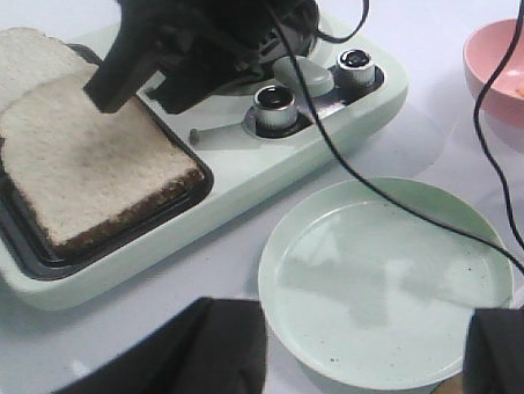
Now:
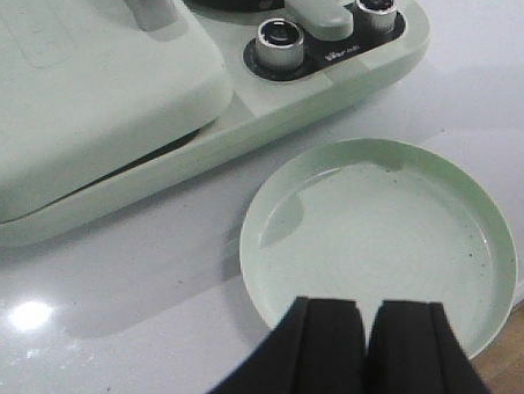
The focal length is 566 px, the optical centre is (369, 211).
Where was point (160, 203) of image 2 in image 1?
[184, 260]
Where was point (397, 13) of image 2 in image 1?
[375, 67]
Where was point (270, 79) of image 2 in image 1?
[269, 137]
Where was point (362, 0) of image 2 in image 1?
[343, 61]
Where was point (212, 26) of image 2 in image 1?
[217, 100]
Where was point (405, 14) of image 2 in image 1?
[382, 67]
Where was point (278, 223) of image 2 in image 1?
[291, 263]
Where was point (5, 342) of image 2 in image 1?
out of view
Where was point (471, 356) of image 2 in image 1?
hidden
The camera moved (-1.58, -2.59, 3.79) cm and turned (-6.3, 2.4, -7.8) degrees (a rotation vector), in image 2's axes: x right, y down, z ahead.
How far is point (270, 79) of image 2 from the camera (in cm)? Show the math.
In image 1: (269, 137)
Lens distortion: small
Corrected for the turn = (269, 137) rotated by (6.3, -2.4, 7.8) degrees = (258, 57)
Parallax in y = 57 - 79 = -22 px
Pixels from centre = 57 - 211 = -154 px
Depth = (focal length × move down - pixels from centre × move ahead) / parallax = (566 × (-2.59) - (-154) × 3.79) / (-22) = (-1465.94 - (-583.66)) / (-22) = -882.28 / (-22) = 40.1 cm
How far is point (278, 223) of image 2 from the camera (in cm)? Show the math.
In image 1: (291, 263)
Lens distortion: small
Corrected for the turn = (291, 263) rotated by (6.3, -2.4, 7.8) degrees = (265, 188)
Parallax in y = 188 - 223 = -35 px
Pixels from centre = 188 - 211 = -23 px
Depth = (focal length × move down - pixels from centre × move ahead) / parallax = (566 × (-2.59) - (-23) × 3.79) / (-35) = (-1465.94 - (-87.17)) / (-35) = -1378.77 / (-35) = 39.4 cm
